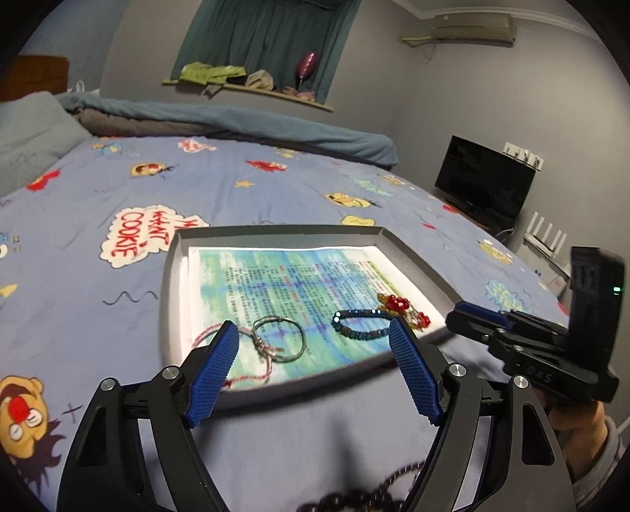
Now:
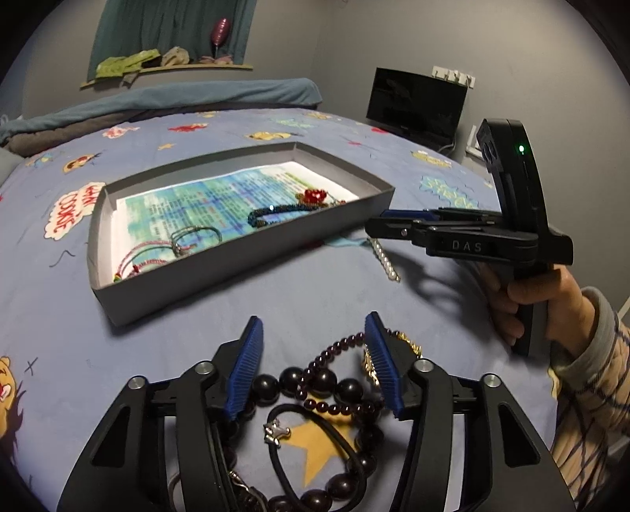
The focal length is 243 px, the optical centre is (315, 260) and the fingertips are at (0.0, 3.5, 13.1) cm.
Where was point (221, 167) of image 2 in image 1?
[306, 240]
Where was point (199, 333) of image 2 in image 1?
[277, 447]
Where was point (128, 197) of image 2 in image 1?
[203, 248]
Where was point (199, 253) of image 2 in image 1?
[292, 376]
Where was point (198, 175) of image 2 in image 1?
[280, 244]
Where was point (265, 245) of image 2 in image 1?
[356, 371]
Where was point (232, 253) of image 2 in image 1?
[323, 379]
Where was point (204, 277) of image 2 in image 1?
[292, 394]
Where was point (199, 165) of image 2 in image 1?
[283, 234]
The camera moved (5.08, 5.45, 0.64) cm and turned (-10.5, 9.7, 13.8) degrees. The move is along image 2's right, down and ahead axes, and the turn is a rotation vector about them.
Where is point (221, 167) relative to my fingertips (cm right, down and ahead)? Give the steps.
In image 1: (306, 240)
Lens distortion: too large to triangulate
Estimated depth ~ 29.7 cm
Right of the camera ~ -12.8 cm
Down from the camera ~ -12.8 cm
Offset = (right, down, depth) - fingertips = (-12.8, -12.8, 29.7) - (0.0, 3.5, 13.1) = (-12.8, -16.3, 16.6) cm
Between the fingers? no
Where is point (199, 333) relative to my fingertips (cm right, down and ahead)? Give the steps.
In image 1: (277, 447)
Lens distortion: too large to triangulate
Estimated depth ~ 13.0 cm
Right of the camera ~ -7.0 cm
Down from the camera ~ 4.4 cm
Offset = (right, down, depth) - fingertips = (-7.0, 4.4, 13.0) - (0.0, 3.5, 13.1) = (-7.0, 0.9, -0.1) cm
Between the fingers? no
